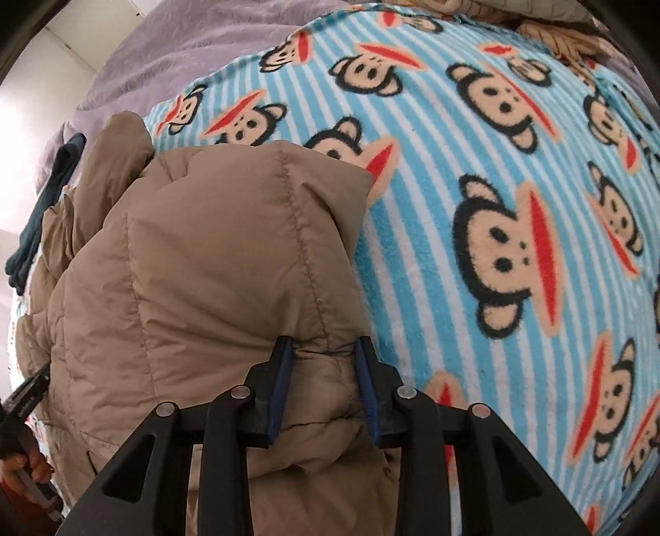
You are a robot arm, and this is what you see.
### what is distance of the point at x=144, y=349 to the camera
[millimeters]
Approximately 102 millimeters.

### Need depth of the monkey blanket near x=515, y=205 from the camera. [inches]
4.1 inches.

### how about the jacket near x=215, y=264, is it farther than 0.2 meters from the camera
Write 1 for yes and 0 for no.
0

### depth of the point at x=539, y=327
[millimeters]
About 89 millimeters.

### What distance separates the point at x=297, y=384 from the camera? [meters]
Close to 0.103 meters.

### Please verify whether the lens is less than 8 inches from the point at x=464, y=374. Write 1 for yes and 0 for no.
1

